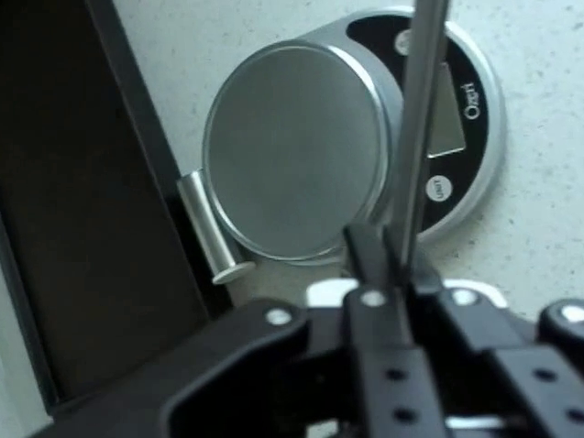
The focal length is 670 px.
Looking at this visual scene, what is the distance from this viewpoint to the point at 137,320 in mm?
526

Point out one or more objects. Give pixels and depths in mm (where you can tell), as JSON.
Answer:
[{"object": "serve spoon", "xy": [429, 49]}, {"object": "round kitchen scale", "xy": [303, 150], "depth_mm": 420}]

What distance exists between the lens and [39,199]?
0.59m

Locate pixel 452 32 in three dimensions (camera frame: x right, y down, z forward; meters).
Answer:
(0.093, -0.109, 0.395)

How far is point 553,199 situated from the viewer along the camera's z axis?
382 mm

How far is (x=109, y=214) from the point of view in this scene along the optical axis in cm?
53.8

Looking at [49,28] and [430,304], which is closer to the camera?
[430,304]

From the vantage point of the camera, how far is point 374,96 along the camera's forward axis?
15.69 inches

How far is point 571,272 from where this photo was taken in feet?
1.24

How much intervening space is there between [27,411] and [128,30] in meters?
0.37

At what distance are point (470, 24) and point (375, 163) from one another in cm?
10.2

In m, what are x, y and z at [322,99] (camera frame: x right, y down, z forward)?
(0.018, -0.074, 0.412)

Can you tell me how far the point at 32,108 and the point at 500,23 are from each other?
0.41 metres

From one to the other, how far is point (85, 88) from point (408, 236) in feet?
1.52

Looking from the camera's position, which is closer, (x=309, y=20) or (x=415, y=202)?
(x=415, y=202)

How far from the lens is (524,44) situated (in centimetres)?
38.7

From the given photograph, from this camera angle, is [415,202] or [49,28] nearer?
[415,202]

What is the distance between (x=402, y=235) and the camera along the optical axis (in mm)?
153
